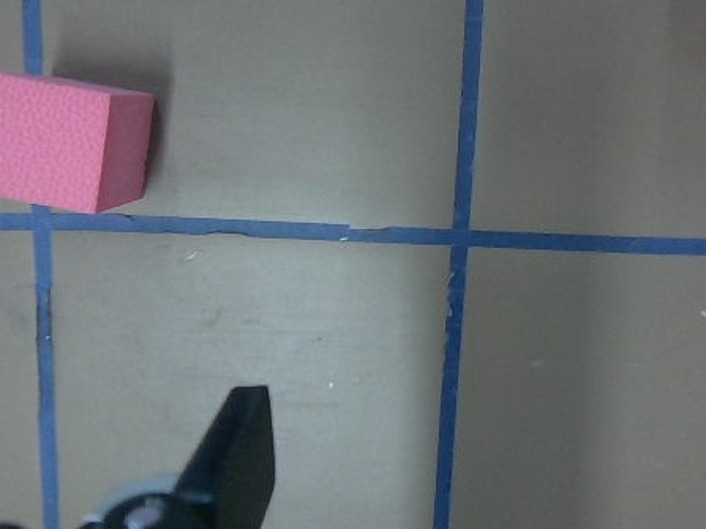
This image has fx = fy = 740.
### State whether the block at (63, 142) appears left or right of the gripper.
Left, judging by the image.

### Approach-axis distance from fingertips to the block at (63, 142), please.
Something like 20.1 centimetres.

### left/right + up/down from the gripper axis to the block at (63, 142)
You'd move 19.6 centimetres to the left and 3.4 centimetres up.

